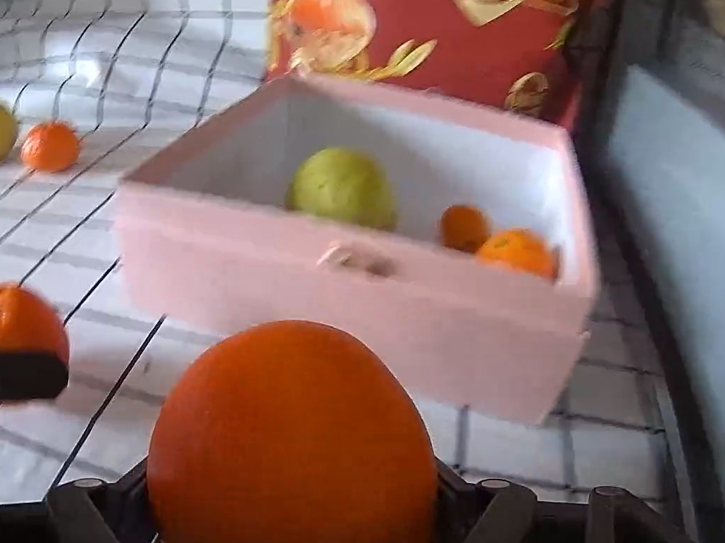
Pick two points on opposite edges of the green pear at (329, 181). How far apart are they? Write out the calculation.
True size ~ 5.0 cm
Edge pixels: (295, 174), (394, 196)
Apparent size = sqrt((394 - 295)**2 + (196 - 174)**2) = 101 px
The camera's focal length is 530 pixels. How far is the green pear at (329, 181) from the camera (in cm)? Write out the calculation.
Distance from the camera = focal length * true size / apparent size = 530 * 5.0 / 101 = 26.2 cm
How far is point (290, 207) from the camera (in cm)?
25.7
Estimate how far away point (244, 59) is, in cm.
44.1
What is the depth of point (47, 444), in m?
0.190
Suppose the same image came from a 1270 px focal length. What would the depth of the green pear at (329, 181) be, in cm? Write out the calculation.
Distance from the camera = focal length * true size / apparent size = 1270 * 5.0 / 101 = 62.9 cm
